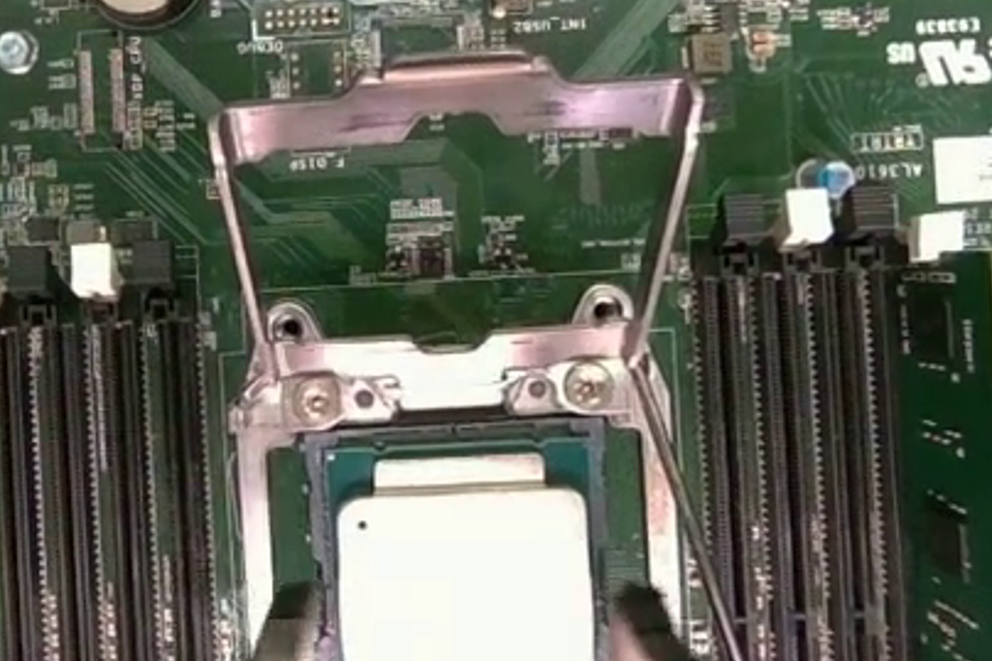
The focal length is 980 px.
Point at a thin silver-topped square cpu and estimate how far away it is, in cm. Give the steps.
Location: (465, 598)
Opposite edges: (340, 625), (593, 617)
Size in pixels = sqrt((593 - 340)^2 + (625 - 617)^2) = 253 px
True size: about 4.2 cm
Depth = focal length * true size / size in pixels = 980 * 4.2 / 253 = 16.3 cm
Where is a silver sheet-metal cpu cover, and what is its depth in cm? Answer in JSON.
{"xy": [448, 84], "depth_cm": 11.4}
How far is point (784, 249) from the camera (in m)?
0.156
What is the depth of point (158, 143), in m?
0.173
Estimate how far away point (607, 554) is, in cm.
16.7
